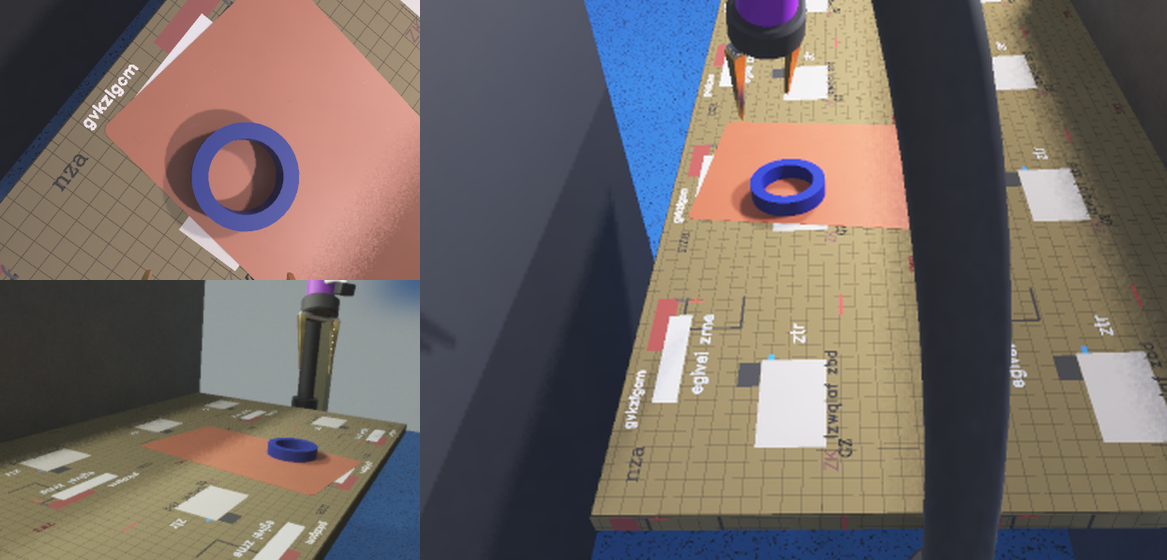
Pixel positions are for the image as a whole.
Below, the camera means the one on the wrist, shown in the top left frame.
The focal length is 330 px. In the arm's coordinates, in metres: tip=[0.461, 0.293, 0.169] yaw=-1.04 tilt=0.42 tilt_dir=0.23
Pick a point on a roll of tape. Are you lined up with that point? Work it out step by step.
Roll of tape: at (280, 188)
Going straight down, the gripper lands at: (196, 213)
Error right in the picture ≈ 0.084 m
Error up in the picture ≈ 0.028 m
Picture right, in the arm's axes = (cos(yaw), sin(yaw)) = (cos(-1.04), sin(-1.04)) = (0.506, -0.862)
Picture up, in the arm's axes = (-sin(yaw), cos(yaw)) = (0.862, 0.506)
Move = error right × picture right + error up × picture up = 0.084 × (0.506, -0.862) + 0.028 × (0.862, 0.506) = (0.067, -0.058) m
Goal = tip + move = (0.461, 0.293) + (0.067, -0.058) = (0.528, 0.235) m
Length of the move = √(0.067² + (-0.058)²) = 0.089 m
Lined up (within 0.02 m)? 0.089 ≥ 0.02, so no
